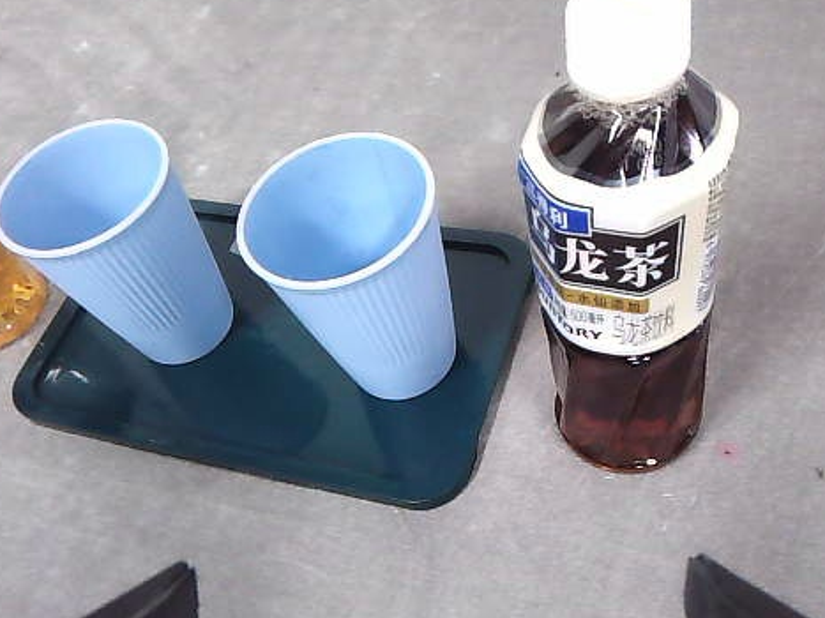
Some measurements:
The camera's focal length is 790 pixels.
Does the hand have to go higher or lower in its camera image to point at the cups?
Answer:
up
In image terms, is the cups left of the end effector? (Y/N)
Answer:
Y
Along the tool's pointing axis, how far past the tip is the cups? A rough figure will do. Say it as you would aloud.
Answer:
twenty-four centimetres
